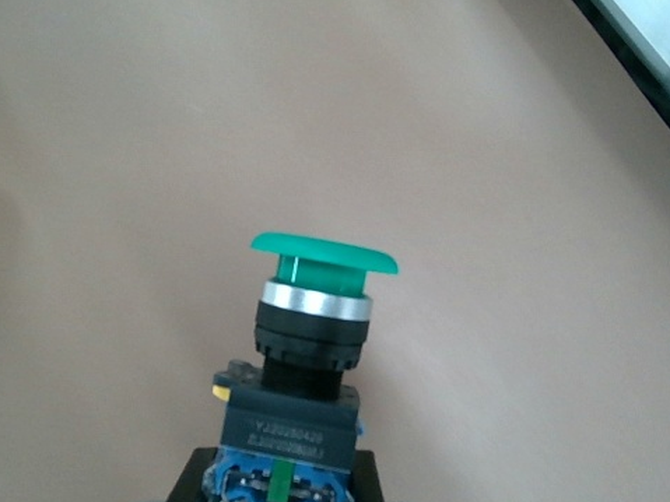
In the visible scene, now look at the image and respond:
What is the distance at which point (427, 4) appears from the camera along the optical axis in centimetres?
41.2

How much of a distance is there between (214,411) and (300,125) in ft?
0.706

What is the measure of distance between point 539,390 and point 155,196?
11.96 inches

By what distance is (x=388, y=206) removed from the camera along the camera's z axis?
388 mm

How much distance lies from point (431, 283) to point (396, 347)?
51mm

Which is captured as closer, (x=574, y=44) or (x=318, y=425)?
(x=318, y=425)

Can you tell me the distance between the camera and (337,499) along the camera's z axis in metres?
0.122

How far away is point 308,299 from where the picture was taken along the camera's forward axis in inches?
5.01

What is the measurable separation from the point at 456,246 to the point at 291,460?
279 millimetres

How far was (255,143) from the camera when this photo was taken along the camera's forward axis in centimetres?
40.4

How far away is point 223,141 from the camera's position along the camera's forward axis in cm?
40.6

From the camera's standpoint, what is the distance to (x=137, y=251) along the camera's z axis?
39.6cm

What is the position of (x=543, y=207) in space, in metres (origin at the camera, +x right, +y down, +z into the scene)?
(0.143, -0.029, 0.379)

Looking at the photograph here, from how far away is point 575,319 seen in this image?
36.4 cm

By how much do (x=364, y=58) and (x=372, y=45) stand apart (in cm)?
1.1

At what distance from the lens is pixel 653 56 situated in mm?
381

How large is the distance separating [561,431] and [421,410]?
0.092 metres

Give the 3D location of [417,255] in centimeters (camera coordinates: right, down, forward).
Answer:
(5.7, 0.3, 38.0)

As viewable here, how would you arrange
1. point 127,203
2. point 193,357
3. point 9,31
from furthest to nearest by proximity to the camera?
1. point 9,31
2. point 127,203
3. point 193,357

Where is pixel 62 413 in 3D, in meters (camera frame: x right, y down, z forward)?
(-0.198, 0.118, 0.379)

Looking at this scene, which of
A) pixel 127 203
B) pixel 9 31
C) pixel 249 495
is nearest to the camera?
pixel 249 495

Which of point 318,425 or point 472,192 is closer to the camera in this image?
point 318,425

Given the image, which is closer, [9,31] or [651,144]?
[651,144]
